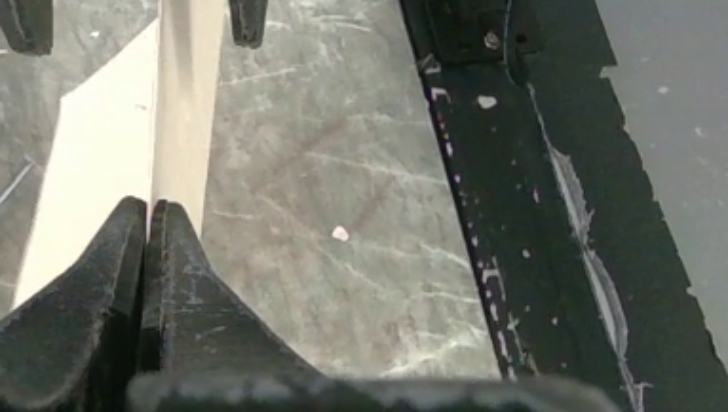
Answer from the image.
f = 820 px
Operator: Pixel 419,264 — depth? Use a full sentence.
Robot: Pixel 419,264 lies at roughly 20.4 inches from the camera.
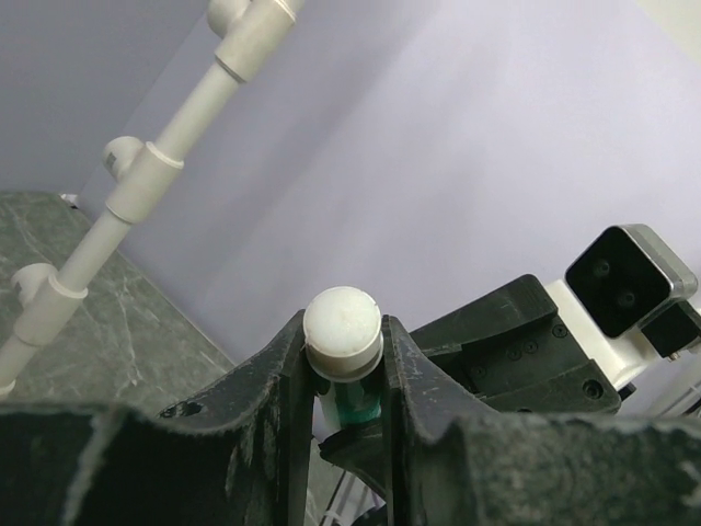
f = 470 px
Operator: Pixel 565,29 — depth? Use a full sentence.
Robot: Pixel 565,29 lies at roughly 28.5 inches from the camera.
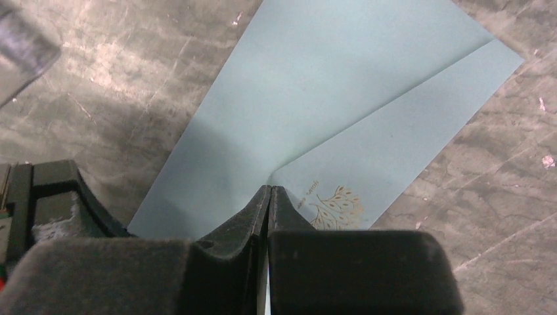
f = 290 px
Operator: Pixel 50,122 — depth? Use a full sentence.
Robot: Pixel 50,122 lies at roughly 6.1 inches from the camera.
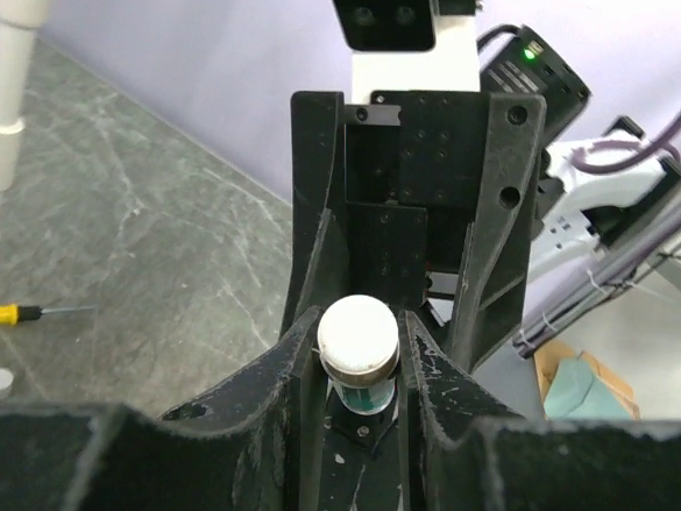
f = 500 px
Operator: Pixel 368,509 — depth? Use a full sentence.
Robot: Pixel 368,509 lies at roughly 20.5 inches from the camera.
